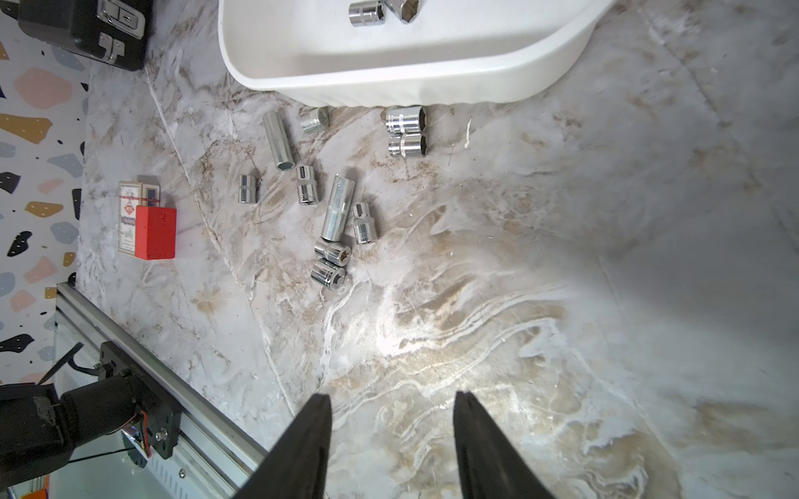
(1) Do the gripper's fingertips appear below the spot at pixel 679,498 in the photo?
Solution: No.
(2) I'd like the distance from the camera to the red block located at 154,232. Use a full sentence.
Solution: Measured from the camera, the red block located at 154,232 is 13.0 in away.
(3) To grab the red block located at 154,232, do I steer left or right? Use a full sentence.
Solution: Relative to the end effector, the red block located at 154,232 falls on the left.
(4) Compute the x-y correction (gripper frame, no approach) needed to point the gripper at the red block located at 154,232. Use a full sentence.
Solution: In the tool frame, pointing the fingers straight at the red block located at 154,232 calls for a shift of 11.2 in left and 1.8 in down.
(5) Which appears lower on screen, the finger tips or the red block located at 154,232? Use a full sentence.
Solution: In the shot, the finger tips appear lower than the red block located at 154,232.
